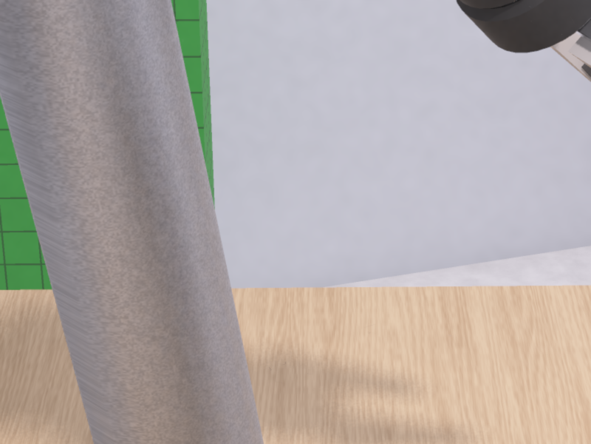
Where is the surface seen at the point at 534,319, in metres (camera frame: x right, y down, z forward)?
(0.200, 0.081, 1.560)

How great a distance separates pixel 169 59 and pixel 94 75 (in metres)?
0.04

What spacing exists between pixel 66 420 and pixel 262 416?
151 millimetres

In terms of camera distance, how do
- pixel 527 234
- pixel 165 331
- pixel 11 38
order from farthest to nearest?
pixel 527 234
pixel 165 331
pixel 11 38

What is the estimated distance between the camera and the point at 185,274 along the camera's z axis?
2.711ft

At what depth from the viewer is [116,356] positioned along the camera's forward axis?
840mm

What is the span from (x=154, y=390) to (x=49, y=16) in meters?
0.19

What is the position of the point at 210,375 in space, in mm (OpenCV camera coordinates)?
(-39, 70, 856)

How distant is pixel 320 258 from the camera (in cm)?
348.0

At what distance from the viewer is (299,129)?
3.36m

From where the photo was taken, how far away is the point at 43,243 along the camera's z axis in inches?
32.64

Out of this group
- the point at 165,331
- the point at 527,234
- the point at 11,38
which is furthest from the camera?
the point at 527,234

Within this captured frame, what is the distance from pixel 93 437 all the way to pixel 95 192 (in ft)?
0.50

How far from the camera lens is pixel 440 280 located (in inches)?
138.81

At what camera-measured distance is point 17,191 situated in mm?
2410

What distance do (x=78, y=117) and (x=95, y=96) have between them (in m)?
0.01

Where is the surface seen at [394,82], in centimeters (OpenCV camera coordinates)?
(17.9, -25.2, 337.3)

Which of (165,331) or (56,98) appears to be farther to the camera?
(165,331)

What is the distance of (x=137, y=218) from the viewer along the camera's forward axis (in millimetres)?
802

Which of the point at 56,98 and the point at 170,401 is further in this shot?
the point at 170,401

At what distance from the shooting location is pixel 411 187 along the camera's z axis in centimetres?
347.4

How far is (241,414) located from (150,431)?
0.05 m
